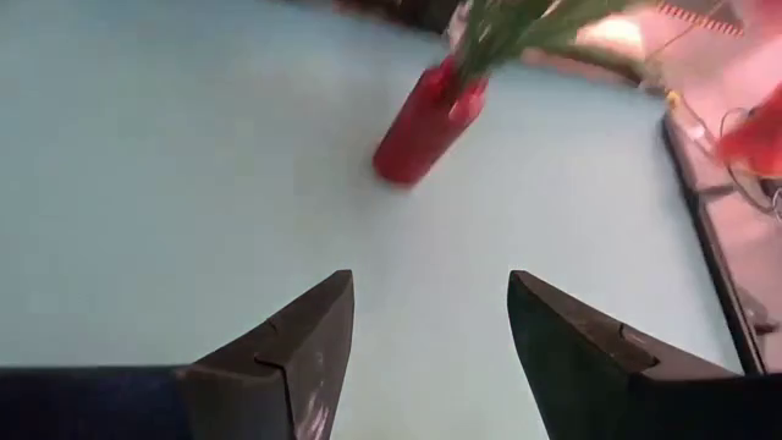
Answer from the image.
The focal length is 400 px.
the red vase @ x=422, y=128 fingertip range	0.21 meters
